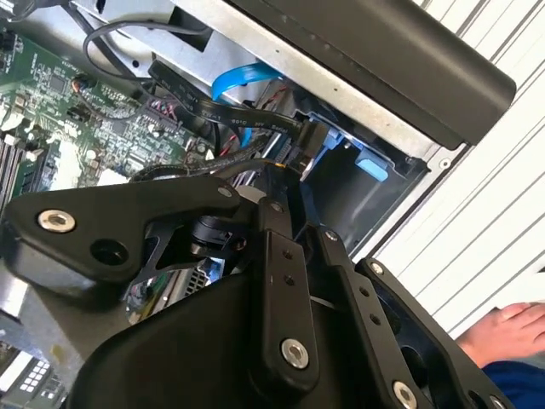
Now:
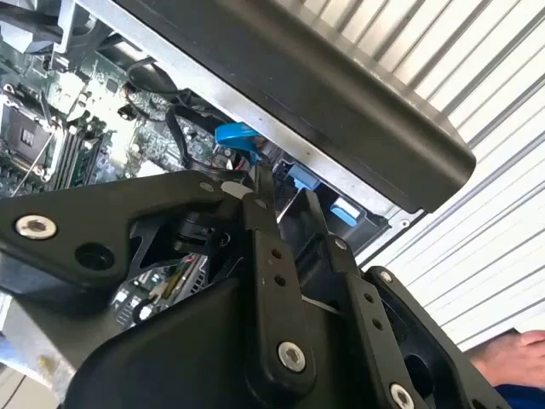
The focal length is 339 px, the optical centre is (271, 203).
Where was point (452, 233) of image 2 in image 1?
[440, 209]
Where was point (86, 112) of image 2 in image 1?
[24, 120]
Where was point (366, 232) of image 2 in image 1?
[390, 192]
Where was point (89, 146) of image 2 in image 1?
[33, 158]
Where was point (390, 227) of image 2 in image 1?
[429, 170]
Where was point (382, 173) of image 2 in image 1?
[421, 103]
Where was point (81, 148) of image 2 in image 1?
[22, 161]
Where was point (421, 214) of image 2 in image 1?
[462, 149]
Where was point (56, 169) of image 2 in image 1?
out of view
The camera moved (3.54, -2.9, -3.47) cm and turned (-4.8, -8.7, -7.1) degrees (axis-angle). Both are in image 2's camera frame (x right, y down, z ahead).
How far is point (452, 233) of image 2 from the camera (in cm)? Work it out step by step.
Match in image 1: (440, 209)
Lens distortion: small
Without the rotation = (440, 209) rotated by (4.8, 8.7, 7.1) degrees = (509, 206)
Parallax in x = 509 − 452 = 57 px
Pixels from centre = 509 − 271 = 238 px
Depth = (focal length × move right − pixels from centre × move ahead) ÷ parallax = (339 × 3.54 − 238 × (-3.47)) ÷ 57 = (1200.06 − (-825.86)) ÷ 57 = 2025.92 ÷ 57 = 35.5 cm
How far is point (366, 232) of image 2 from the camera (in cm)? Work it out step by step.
Match in image 1: (390, 192)
Lens distortion: small
Without the rotation = (390, 192) rotated by (4.8, 8.7, 7.1) degrees = (455, 181)
Parallax in x = 455 − 366 = 89 px
Pixels from centre = 455 − 271 = 184 px
Depth = (focal length × move right − pixels from centre × move ahead) ÷ parallax = (339 × 3.54 − 184 × (-3.47)) ÷ 89 = (1200.06 − (-638.48)) ÷ 89 = 1838.54 ÷ 89 = 20.7 cm
